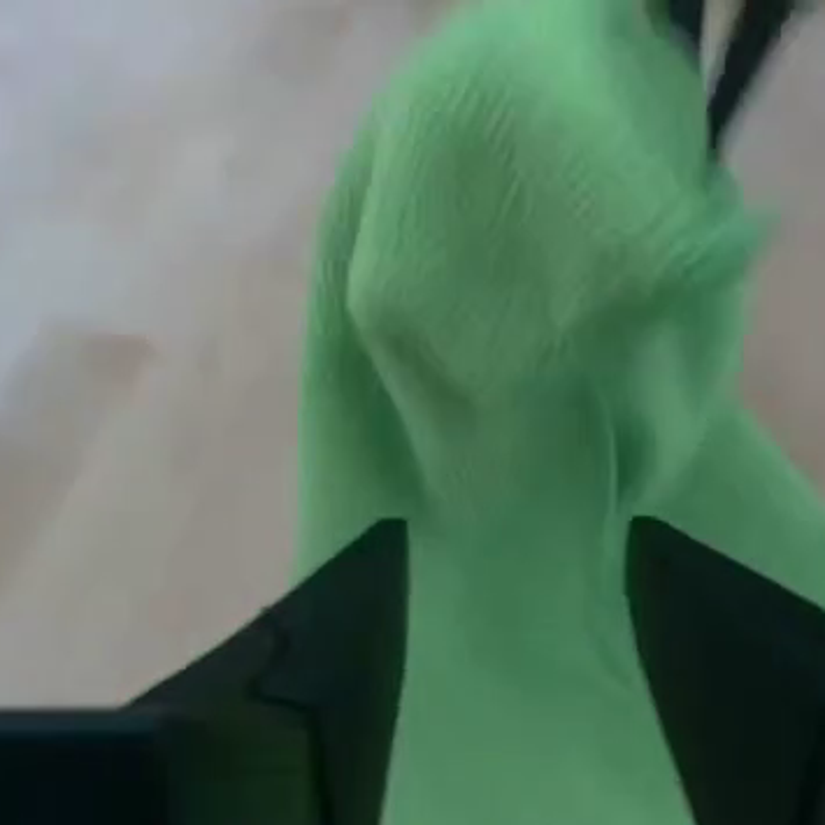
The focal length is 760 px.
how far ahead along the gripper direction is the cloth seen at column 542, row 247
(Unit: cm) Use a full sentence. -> Counting only the direction the gripper points, the cloth seen at column 542, row 247 is ahead of the jaw tips by 4.5 centimeters.
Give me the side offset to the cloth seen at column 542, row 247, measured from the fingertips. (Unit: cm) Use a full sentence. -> The lateral shift required before the jaws line up with the cloth seen at column 542, row 247 is 0.6 centimeters right.
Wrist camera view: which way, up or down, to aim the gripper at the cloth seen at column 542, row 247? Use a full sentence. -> To aim directly at the cloth seen at column 542, row 247, the end effector must shift, in its own camera frame, up.
